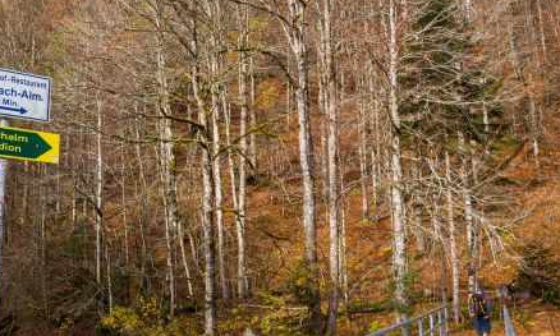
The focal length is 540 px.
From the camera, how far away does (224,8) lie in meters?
16.3

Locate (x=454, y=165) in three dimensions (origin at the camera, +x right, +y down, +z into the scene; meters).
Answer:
(8.09, -0.13, 25.60)

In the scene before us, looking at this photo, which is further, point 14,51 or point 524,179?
point 524,179

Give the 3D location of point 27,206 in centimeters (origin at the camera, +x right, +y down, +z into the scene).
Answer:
(-1133, 172, 2400)

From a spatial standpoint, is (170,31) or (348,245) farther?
(348,245)

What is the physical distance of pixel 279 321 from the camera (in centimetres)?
1384

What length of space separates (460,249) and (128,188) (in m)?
16.3

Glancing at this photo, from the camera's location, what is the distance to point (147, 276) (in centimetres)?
1877

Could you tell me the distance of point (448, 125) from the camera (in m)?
20.1

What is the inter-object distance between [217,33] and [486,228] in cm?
872

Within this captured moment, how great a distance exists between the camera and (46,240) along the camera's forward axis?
2116 cm

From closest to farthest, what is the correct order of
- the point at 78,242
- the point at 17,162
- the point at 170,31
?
the point at 170,31, the point at 78,242, the point at 17,162

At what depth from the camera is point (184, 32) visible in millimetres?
15882

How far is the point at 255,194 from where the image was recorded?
31.7 metres

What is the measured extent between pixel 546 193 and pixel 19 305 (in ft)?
69.1

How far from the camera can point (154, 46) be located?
52.3 ft

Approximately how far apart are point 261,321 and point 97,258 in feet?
24.8

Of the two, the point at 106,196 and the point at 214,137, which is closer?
the point at 214,137

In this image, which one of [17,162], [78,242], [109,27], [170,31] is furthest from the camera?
[17,162]

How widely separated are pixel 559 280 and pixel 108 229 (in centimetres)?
1776

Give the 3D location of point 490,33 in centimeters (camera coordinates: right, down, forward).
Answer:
(862, -552, 2255)

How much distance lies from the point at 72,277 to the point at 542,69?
30888 mm

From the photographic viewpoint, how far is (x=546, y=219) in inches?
787
